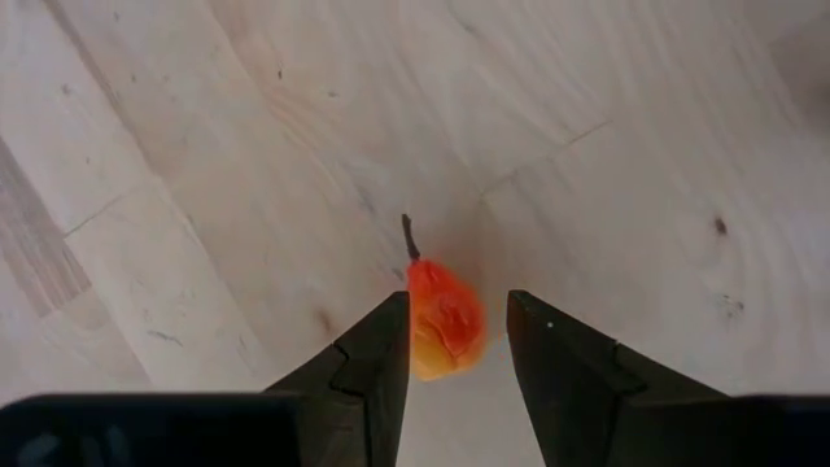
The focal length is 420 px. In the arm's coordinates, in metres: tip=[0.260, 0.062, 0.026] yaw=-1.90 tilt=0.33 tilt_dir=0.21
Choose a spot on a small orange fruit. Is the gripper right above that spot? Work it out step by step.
Small orange fruit: pixel (442, 330)
Spot straight below the gripper: (460, 298)
Error right in the picture ~ -0.005 m
Error up in the picture ~ -0.008 m
Picture right, in the arm's axes = (cos(yaw), sin(yaw)) = (cos(-1.90), sin(-1.90)) = (-0.323, -0.946)
Picture up, in the arm's axes = (-sin(yaw), cos(yaw)) = (0.946, -0.323)
Move = error right * picture right + error up * picture up = -0.005 * (-0.323, -0.946) + (-0.008) * (0.946, -0.323) = (-0.006, 0.007) m
Target = tip + move = (0.260, 0.062) + (-0.006, 0.007) = (0.254, 0.069) m
Length of the move = sqrt((-0.006)**2 + 0.007**2) = 0.009 m
Lined up (within 0.02 m)? 0.009 < 0.02, so yes
